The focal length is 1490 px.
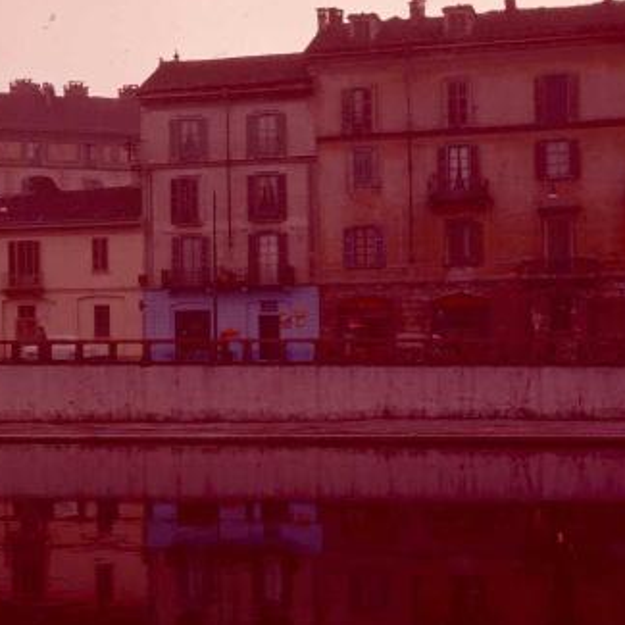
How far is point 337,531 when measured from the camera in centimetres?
2384

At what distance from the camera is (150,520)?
25098 millimetres

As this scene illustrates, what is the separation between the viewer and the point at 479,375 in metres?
40.0

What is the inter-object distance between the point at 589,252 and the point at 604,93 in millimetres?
5784

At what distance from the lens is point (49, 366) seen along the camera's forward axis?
136ft

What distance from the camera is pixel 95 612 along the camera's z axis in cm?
1757

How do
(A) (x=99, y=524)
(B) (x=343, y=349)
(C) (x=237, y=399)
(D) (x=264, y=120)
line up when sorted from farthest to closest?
(D) (x=264, y=120), (B) (x=343, y=349), (C) (x=237, y=399), (A) (x=99, y=524)

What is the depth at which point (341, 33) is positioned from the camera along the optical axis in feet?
194

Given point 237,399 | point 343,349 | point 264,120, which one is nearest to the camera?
point 237,399

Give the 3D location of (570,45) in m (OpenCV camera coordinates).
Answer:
(9.31, -9.68, 54.96)

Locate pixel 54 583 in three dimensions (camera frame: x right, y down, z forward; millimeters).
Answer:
(-3382, 3564, 19287)

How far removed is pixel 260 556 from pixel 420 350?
66.2 ft

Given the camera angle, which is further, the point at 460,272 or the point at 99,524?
the point at 460,272

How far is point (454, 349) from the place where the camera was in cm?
4174

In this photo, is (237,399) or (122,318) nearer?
(237,399)

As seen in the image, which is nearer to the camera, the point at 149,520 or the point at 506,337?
the point at 149,520

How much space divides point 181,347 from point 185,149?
1645 centimetres

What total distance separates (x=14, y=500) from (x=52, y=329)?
37.0 metres

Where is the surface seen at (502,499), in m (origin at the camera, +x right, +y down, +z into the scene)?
(3.46, 3.40, 27.33)

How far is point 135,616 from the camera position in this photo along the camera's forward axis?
57.2 feet

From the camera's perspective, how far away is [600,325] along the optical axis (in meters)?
54.4

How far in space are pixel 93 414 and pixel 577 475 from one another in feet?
50.9

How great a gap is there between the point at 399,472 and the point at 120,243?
33360mm
